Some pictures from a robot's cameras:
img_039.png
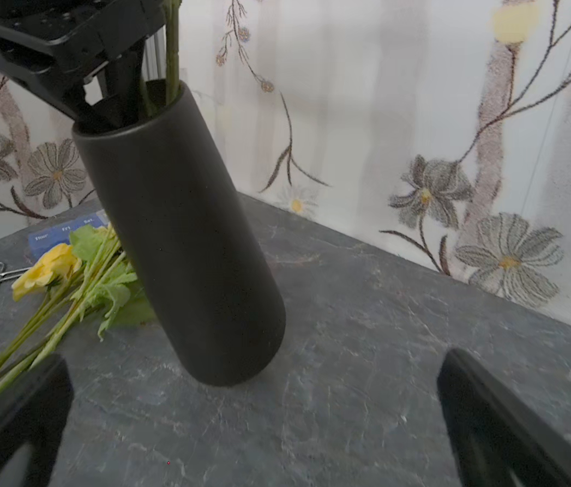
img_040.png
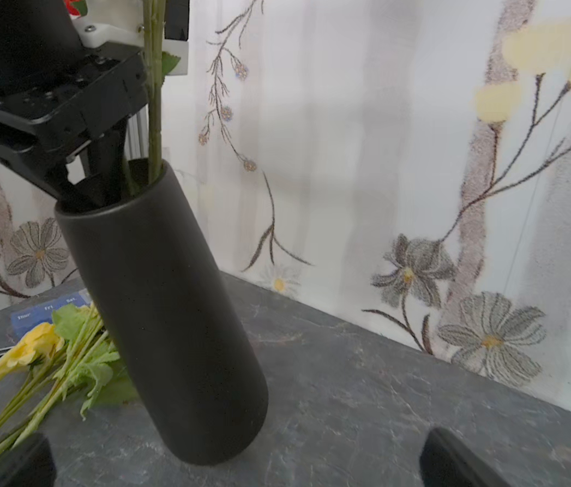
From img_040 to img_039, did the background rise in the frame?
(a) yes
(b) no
a
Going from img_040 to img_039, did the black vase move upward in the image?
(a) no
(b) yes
b
